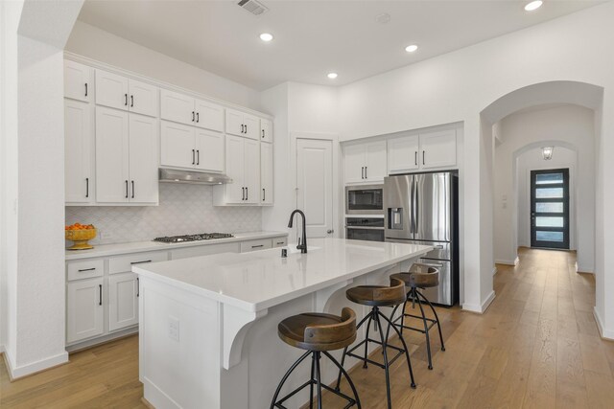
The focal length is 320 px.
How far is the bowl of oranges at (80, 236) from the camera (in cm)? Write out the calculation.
Endpoints: (65, 235), (96, 235)
True size ≈ 28.8 cm
Size in pixels = 96 - 65 = 31 px
Depth = focal length × true size / size in pixels = 320 × 28.8 / 31 = 297.3 cm
